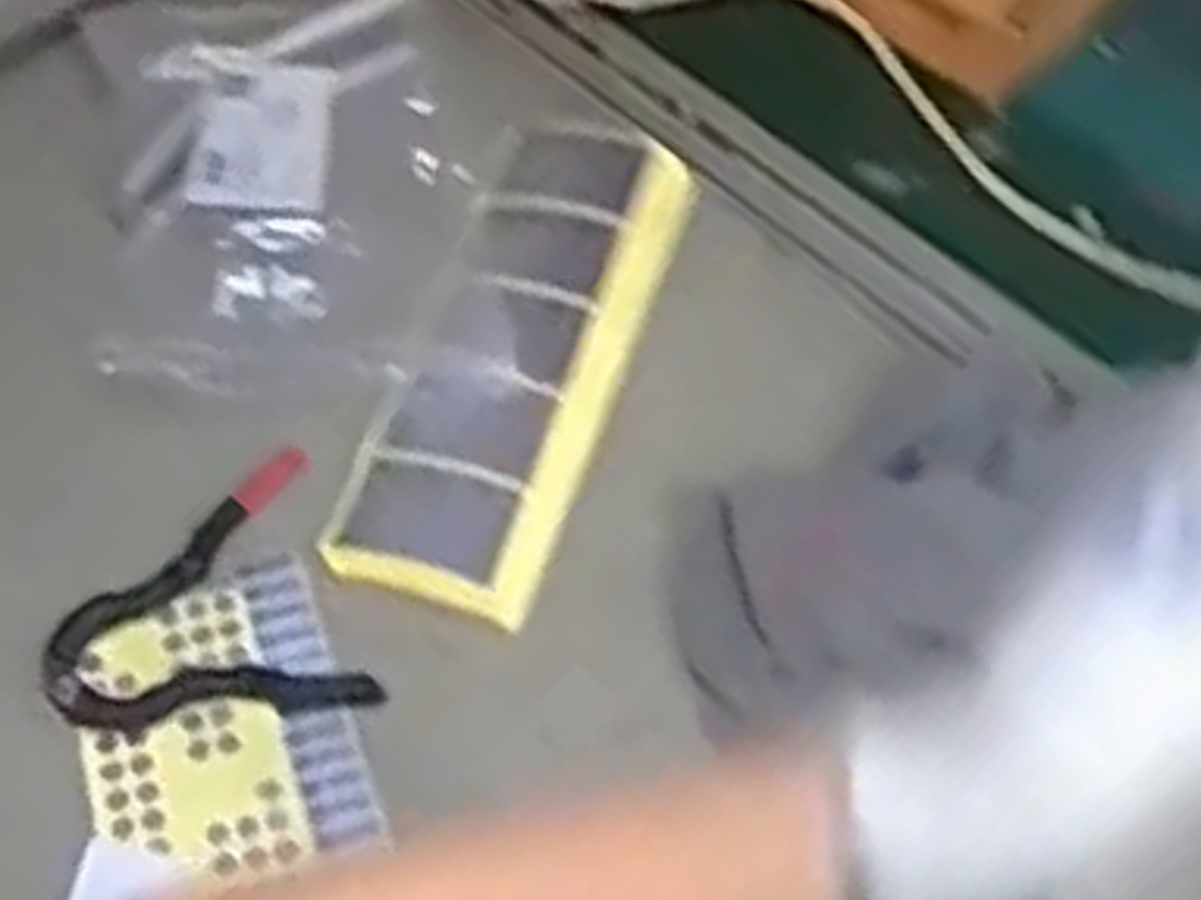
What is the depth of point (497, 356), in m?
0.91
